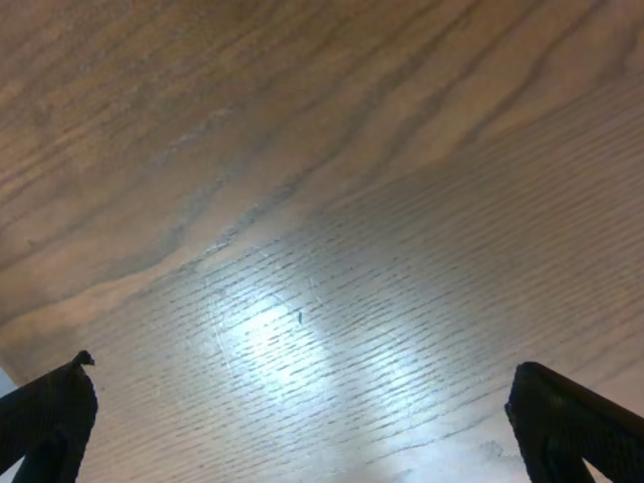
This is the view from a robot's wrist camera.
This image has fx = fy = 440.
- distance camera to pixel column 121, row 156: 0.205 m
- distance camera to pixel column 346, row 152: 0.209 m
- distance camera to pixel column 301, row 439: 0.271 m
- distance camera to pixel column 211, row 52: 0.190 m
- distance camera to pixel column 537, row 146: 0.211 m
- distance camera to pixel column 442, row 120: 0.205 m
